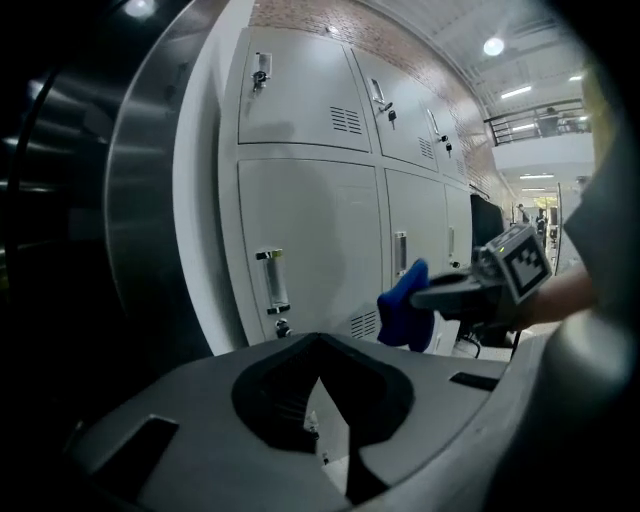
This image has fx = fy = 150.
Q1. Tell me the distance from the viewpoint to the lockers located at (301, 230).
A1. 24.7 cm.

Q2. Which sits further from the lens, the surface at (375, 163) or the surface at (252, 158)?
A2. I'd go with the surface at (375, 163).

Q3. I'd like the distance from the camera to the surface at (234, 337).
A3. The depth is 23.5 cm.

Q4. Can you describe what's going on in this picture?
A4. A fisheye view shows a gripper-like device holding something blue in front of a bank of pale metal lockers, with a bright, open indoor space in the background.

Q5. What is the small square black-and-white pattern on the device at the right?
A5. It looks like a printed visual marker, similar to those used for tracking.

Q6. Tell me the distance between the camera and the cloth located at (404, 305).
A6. Estimated at 18.5 cm.

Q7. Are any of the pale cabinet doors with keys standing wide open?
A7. No, they look shut.

